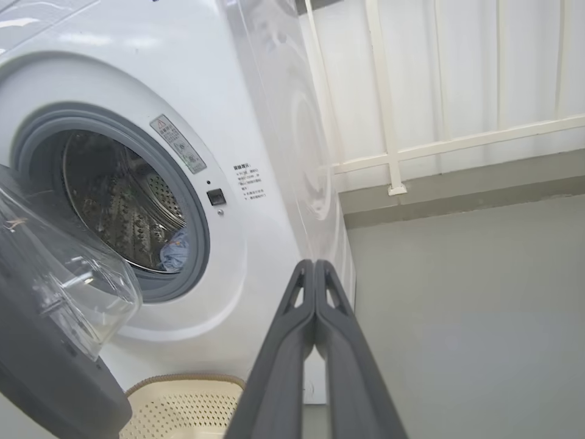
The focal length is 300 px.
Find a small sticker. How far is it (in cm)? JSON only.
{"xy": [163, 125], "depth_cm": 36.9}
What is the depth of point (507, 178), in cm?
106.7
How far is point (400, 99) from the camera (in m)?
1.081
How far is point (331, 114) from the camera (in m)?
1.123
